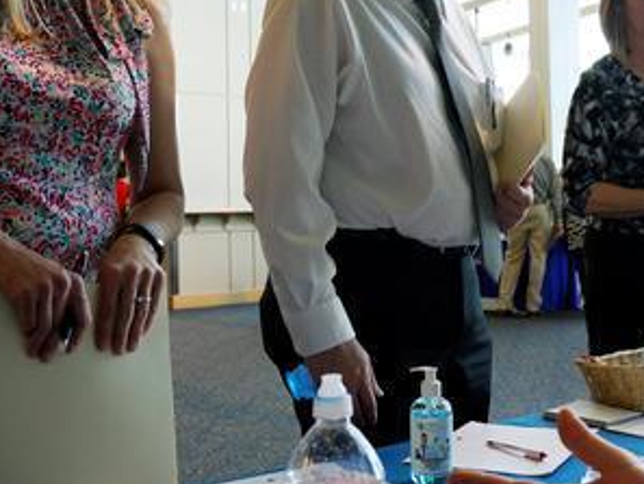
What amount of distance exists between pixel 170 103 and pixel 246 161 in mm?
362

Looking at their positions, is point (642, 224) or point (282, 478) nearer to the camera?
point (282, 478)

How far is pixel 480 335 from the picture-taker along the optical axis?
1892 mm

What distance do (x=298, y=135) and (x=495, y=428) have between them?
0.62 metres

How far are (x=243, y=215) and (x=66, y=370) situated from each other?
324 inches

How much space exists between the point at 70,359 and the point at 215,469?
2.65 metres

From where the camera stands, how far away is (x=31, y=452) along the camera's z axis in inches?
42.2

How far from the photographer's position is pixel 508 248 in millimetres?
8688

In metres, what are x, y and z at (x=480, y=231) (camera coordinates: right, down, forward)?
(0.31, -0.02, 1.86)

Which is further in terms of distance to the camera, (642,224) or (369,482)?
(642,224)

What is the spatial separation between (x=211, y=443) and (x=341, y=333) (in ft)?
8.19

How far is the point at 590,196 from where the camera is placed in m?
2.45

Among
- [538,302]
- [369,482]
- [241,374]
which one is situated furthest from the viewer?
[538,302]

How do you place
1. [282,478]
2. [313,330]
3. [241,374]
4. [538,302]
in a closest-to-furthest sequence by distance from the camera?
[282,478] < [313,330] < [241,374] < [538,302]

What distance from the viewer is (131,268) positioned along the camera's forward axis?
1.14 m

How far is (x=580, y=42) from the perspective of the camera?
734 centimetres

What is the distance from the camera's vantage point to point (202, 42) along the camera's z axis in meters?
8.81

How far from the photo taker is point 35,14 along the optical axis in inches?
49.0

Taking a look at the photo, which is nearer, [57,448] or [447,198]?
[57,448]

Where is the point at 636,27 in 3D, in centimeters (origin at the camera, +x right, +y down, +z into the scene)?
(81, -56, 249)

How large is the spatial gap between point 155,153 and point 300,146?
1.23ft

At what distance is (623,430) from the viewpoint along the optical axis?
1614 mm

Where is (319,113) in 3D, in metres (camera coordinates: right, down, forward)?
(-0.01, -0.24, 1.77)
